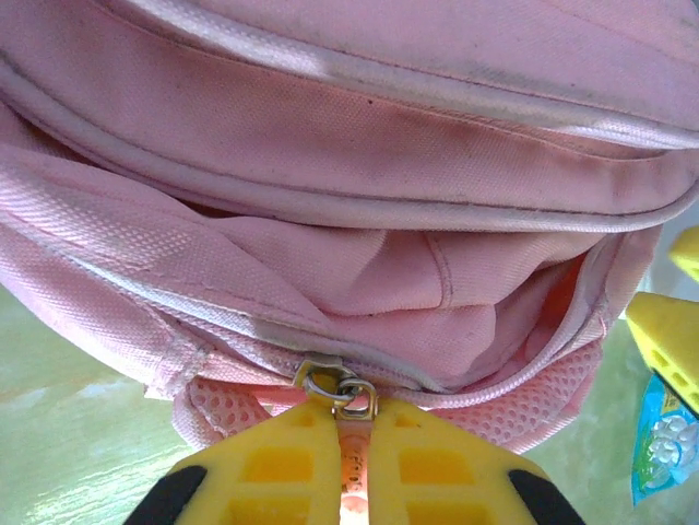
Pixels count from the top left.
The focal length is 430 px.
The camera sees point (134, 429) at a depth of 152 millimetres.
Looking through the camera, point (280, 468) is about 70 millimetres away.
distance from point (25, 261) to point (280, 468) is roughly 72 millimetres
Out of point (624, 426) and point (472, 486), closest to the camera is point (472, 486).
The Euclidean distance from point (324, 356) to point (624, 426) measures 265 millimetres.
